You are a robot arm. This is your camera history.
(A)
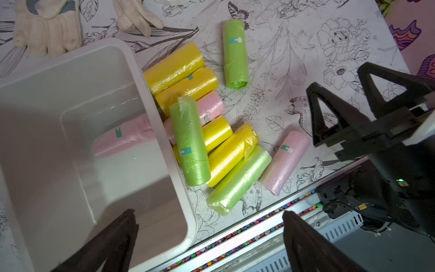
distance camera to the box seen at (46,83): 223 mm
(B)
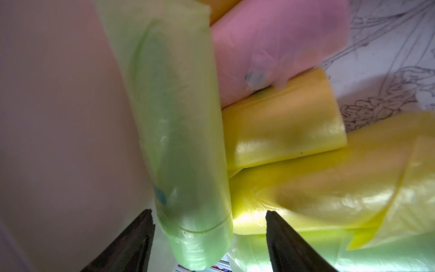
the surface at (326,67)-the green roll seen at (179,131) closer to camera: the green roll seen at (179,131)
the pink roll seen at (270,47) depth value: 78 mm
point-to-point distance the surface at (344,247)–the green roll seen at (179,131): 122 mm
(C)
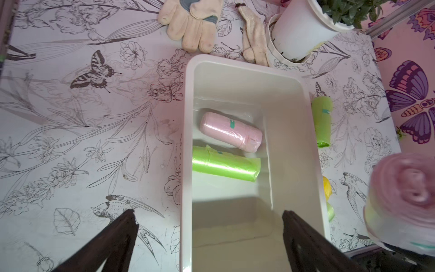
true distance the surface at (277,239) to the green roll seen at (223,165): 168 mm
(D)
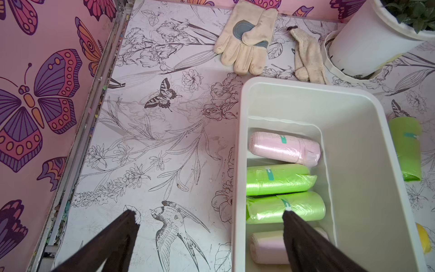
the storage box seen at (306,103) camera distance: 260 mm
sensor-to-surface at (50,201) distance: 327 mm
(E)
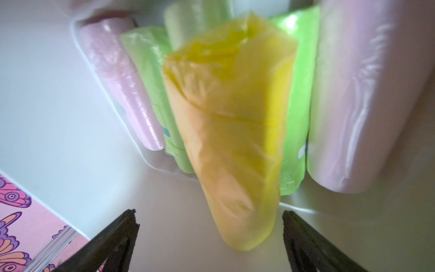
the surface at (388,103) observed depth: 79 mm
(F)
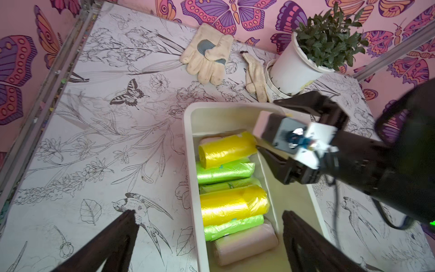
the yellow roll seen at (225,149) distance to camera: 293 mm
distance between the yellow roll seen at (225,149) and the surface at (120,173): 225 mm
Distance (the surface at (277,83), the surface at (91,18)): 594 mm
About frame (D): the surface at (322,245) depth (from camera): 69 mm
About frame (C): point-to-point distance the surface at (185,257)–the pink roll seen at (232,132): 212 mm
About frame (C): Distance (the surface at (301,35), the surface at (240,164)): 330 mm
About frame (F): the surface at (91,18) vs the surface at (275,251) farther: the surface at (91,18)
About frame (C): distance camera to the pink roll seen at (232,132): 316 mm
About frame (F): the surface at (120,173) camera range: 321 mm
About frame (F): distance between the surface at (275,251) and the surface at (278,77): 457 mm
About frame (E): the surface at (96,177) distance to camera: 190 mm
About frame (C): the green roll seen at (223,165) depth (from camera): 294 mm
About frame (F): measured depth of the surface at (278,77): 507 mm
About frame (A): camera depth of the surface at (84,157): 321 mm
